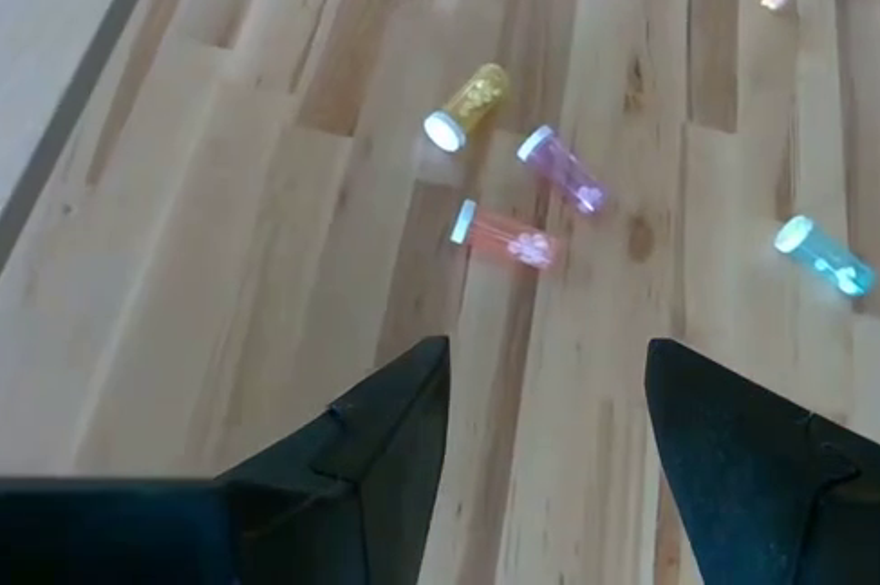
how far do I still have to push forward to be even with the salmon-red bottle at (503, 237) Around 25.7 centimetres
Tell me the sideways offset of the pink bottle at (561, 170) relative to the end effector. Right: 2.5 centimetres
Q: Based on the wrist camera image, which vertical direction must the end effector shift to point directly at the yellow bottle at (465, 107)? Up
how far is the yellow bottle at (465, 107) in front of gripper along the direction its pointing Around 30.3 centimetres
Could you work out how far sideways the hand has to go to line up with the yellow bottle at (465, 107)? Left: 3.8 centimetres
What left-right shift would put the TCP in line with the salmon-red bottle at (503, 237)? Left: 1.3 centimetres
Would moving the gripper 10 centimetres in its pointing direction leave it still before the pink bottle at (561, 170)? Answer yes or no. Yes
